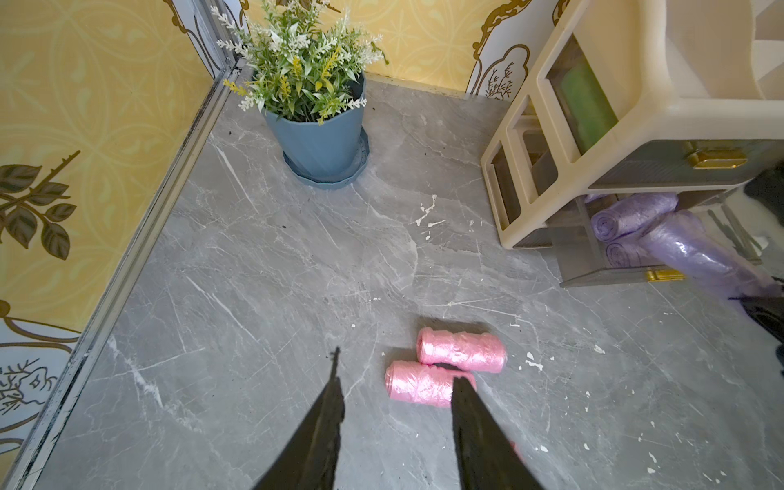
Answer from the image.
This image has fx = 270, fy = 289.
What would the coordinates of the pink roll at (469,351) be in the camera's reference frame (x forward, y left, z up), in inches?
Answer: (12.6, -3.5, -4.9)
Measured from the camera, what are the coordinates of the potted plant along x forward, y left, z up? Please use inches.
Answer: (11.2, 3.6, 5.9)
